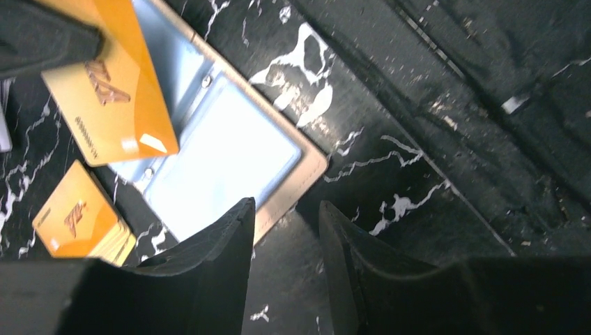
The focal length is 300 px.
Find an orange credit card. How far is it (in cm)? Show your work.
Pixel: (105, 88)
Opposite edges: (52, 94), (151, 62)
Apparent size = sqrt((151 - 52)**2 + (94 - 62)**2) = 104 px
True size ~ 5.4 cm
Depth = focal length * true size / apparent size = 300 * 5.4 / 104 = 15.6 cm
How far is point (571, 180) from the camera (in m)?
0.123
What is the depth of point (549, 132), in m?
0.122
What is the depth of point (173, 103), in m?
0.170
